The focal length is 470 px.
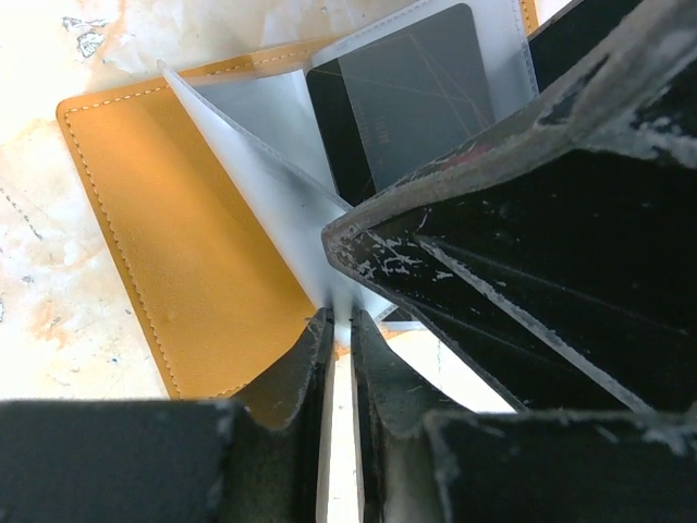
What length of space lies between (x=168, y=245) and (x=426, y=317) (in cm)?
9.0

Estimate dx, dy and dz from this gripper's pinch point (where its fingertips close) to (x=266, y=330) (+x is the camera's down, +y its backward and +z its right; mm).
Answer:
(4, -12, -26)

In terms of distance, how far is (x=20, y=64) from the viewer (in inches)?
5.29

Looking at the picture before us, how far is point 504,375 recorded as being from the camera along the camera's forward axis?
9.1 cm

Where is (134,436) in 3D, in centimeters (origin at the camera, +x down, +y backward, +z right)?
(1.3, -3.4, -1.6)

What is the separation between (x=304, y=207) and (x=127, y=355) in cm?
7.9

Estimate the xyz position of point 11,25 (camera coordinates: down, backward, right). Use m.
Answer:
(-0.068, -0.132, -0.097)

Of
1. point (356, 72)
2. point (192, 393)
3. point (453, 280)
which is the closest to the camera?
point (453, 280)

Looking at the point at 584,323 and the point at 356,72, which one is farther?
the point at 356,72

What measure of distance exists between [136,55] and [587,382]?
0.15 m

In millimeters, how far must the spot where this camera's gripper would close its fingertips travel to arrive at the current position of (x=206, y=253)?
50

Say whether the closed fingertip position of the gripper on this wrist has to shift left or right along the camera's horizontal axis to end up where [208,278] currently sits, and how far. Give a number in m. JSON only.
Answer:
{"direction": "left", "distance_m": 0.044}

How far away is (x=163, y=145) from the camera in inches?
5.74

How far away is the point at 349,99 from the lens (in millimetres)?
141

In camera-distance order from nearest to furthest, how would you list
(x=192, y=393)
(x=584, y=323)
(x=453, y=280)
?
1. (x=584, y=323)
2. (x=453, y=280)
3. (x=192, y=393)

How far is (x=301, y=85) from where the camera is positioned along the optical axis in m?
0.14

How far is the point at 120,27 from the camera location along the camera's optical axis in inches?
5.47

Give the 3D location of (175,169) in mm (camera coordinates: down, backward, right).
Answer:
(-29, -148, -55)

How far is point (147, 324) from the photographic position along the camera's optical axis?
5.99 inches

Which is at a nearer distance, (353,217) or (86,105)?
(353,217)

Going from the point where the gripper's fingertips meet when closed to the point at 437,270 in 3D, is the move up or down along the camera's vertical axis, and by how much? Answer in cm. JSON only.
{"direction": "up", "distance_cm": 1.8}

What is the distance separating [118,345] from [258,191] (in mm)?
73

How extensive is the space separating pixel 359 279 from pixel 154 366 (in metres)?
0.09

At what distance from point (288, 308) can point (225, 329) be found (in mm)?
22

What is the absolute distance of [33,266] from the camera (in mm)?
142

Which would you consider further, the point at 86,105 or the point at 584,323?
the point at 86,105

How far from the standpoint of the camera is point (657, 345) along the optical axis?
0.07 m
